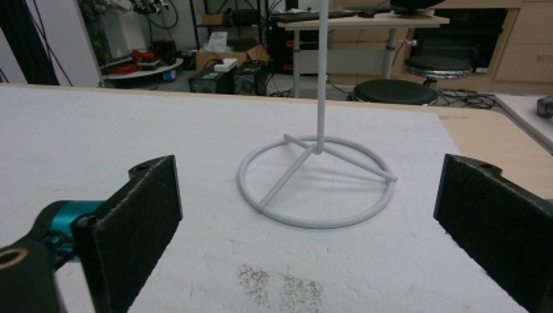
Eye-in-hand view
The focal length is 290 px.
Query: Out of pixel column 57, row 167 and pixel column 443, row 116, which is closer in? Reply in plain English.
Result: Pixel column 57, row 167.
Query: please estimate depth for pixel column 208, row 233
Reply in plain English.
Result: The camera is 20.3cm from pixel column 208, row 233.
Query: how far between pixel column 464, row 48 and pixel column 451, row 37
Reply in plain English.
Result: 13.4cm
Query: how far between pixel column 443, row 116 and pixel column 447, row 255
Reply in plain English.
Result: The distance is about 28.6cm.
